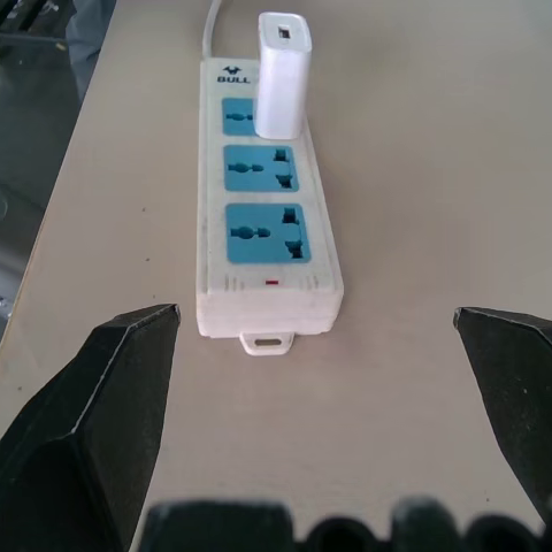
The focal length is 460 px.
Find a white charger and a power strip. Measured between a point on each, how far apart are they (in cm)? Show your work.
White charger: pixel (282, 75), depth ≈ 20.4 cm
Power strip: pixel (262, 224), depth ≈ 19.1 cm
Offset in the image plane ≈ 6.9 cm
Depth offset = 20.4 - 19.1 = 1.3 cm
Total distance = √(offset in the image plane² + depth offset²) = √(6.9² + 1.3²) = 7.0 cm
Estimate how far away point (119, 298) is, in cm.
20.0
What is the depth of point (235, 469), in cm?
16.4
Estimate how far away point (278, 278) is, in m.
0.175
